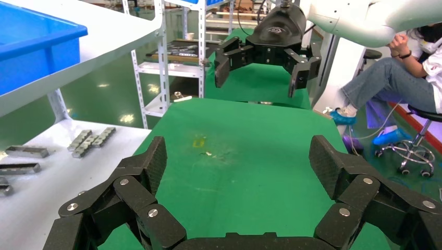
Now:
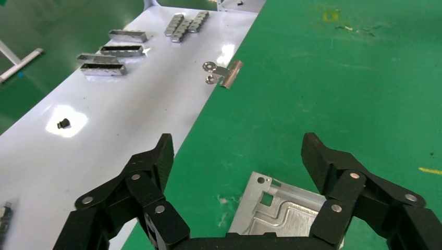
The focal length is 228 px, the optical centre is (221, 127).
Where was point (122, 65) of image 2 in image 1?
[8, 186]
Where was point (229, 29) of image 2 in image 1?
[130, 145]
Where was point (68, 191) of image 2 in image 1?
out of view
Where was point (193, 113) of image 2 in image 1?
hidden
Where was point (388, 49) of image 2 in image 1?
[231, 172]
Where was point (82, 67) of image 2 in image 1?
out of view
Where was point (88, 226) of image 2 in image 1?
on the gripper
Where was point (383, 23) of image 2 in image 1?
[234, 149]
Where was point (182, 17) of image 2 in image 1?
[89, 132]
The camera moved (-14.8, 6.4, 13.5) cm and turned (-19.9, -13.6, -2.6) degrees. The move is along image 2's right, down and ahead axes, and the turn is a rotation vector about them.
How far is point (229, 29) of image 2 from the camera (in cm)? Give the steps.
Same point in image 1: (130, 145)
Lens distortion: small
Without the rotation = (130, 145) rotated by (19.9, 13.6, 2.6) degrees = (188, 62)
Disparity in x = 188 - 229 = -41 px
Pixels from centre = 188 - 221 = -33 px
Depth = (focal length * move right - pixels from centre * move ahead) / disparity = (228 * (-14.8) - (-33) * 13.5) / (-41) = (-3374.4 - (-445.5)) / (-41) = -2928.9 / (-41) = 71.4 cm
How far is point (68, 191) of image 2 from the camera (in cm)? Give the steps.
Same point in image 1: out of view, so can't triangulate
Estimated depth: about 40.2 cm
